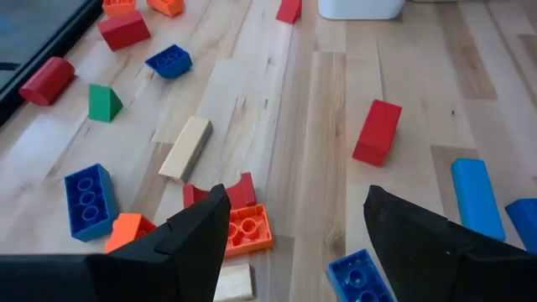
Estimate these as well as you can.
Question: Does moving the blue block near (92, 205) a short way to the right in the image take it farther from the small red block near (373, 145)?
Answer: no

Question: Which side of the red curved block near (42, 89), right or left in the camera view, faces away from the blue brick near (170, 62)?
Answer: left

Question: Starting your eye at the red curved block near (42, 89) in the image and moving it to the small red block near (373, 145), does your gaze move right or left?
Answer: right

